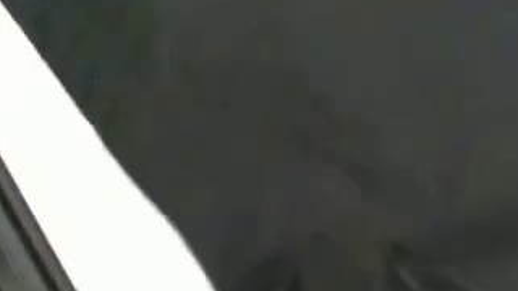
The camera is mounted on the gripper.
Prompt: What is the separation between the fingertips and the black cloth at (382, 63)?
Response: The black cloth at (382, 63) sits 0.06 m from the gripper's fingertips.

